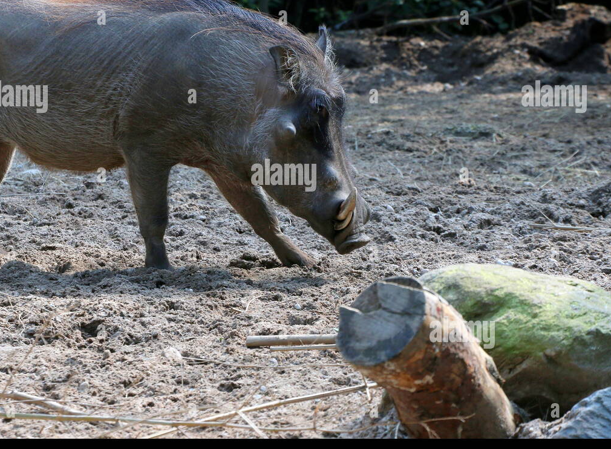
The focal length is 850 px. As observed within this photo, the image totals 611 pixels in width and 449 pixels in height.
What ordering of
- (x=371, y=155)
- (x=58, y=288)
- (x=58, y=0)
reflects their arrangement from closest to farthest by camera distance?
1. (x=58, y=288)
2. (x=58, y=0)
3. (x=371, y=155)

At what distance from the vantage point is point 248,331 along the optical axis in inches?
134

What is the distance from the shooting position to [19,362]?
10.1ft

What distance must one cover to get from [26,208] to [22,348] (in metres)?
2.47

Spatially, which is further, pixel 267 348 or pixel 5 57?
pixel 5 57

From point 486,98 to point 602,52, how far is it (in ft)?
6.51

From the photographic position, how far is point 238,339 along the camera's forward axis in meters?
3.31

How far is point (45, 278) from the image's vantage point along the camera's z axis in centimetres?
412

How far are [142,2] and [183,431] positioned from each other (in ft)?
9.36

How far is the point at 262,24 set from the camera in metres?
4.36

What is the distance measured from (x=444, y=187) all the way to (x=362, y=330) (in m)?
3.85

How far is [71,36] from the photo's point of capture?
4489 mm

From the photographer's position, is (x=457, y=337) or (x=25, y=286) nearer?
(x=457, y=337)

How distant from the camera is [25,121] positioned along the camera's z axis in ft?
14.9

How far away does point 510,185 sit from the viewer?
588 cm

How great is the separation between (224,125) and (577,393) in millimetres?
2219

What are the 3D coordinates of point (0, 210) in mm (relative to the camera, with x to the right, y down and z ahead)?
(-1989, -90, 5477)

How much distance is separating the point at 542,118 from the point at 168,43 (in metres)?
4.57

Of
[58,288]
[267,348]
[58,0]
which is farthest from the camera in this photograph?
[58,0]

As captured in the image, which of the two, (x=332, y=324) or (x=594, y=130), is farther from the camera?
(x=594, y=130)

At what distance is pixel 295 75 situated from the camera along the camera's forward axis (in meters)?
3.96

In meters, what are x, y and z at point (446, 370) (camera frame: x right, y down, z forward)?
(0.35, 0.37, 2.15)
